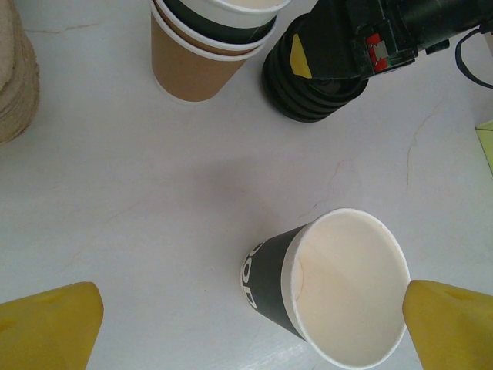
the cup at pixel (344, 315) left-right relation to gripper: right
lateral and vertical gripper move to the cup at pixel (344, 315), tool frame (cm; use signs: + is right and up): (6.7, -10.3)
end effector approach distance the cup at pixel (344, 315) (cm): 8.3
